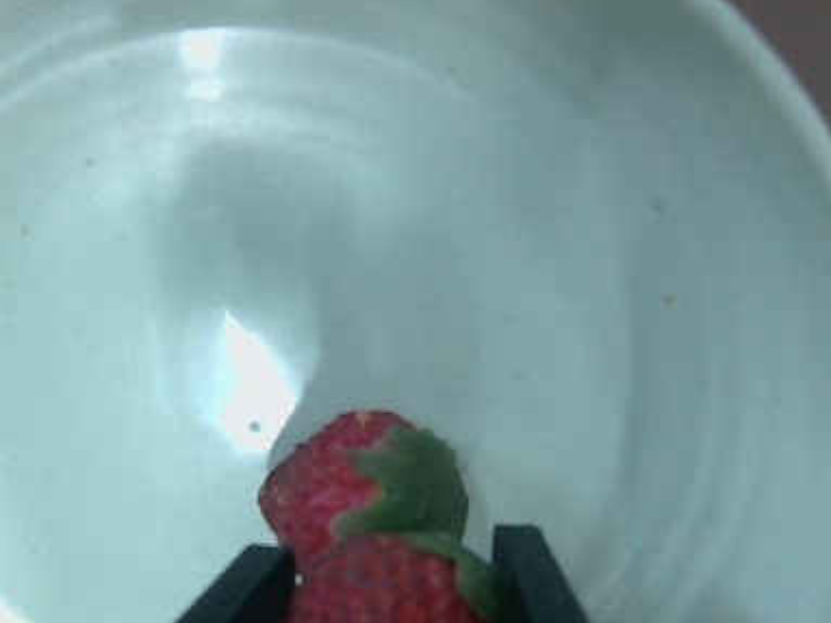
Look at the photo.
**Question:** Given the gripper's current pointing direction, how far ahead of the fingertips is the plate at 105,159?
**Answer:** 0.4 in.

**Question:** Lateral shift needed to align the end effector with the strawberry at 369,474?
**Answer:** 0.1 in to the left.

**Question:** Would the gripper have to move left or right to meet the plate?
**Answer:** Left.

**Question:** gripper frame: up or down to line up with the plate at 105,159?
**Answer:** Up.

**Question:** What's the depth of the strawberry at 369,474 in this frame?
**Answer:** 6.1 in.

